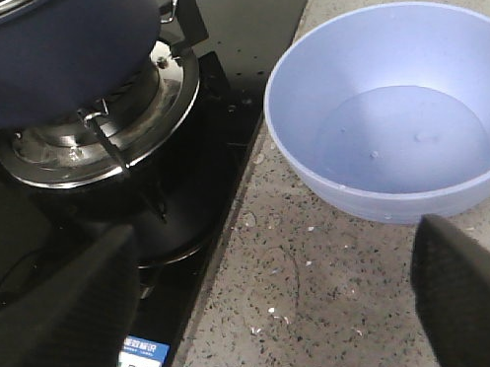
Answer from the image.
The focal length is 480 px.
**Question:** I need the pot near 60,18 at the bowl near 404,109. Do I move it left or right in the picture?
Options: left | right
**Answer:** right

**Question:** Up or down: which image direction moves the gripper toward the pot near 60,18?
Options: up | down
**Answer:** up

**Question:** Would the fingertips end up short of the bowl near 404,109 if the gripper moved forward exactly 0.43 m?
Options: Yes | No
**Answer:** No

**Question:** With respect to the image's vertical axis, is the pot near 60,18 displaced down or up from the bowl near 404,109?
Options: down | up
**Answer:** up

